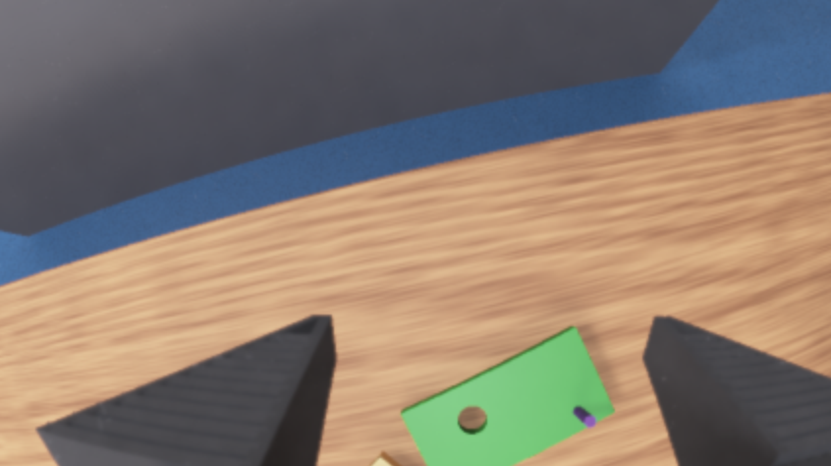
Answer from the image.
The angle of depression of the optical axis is 80°.
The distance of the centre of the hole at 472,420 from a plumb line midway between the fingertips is 6.3 centimeters.
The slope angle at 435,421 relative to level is 0°.
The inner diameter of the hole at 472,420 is 1.8 centimeters.
